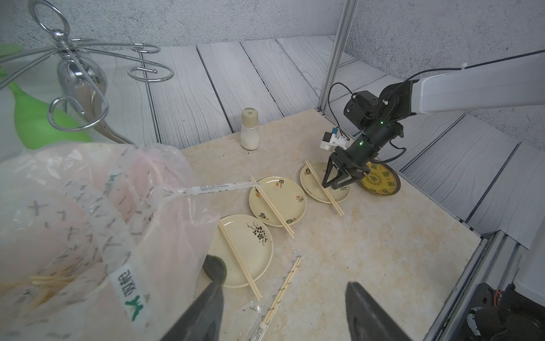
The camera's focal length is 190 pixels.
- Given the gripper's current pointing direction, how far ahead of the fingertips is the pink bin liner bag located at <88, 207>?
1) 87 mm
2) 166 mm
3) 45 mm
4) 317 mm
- 1) 87 mm
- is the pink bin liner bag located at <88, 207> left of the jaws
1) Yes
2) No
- 1) Yes
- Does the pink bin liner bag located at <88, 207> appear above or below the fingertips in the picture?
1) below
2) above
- 2) above
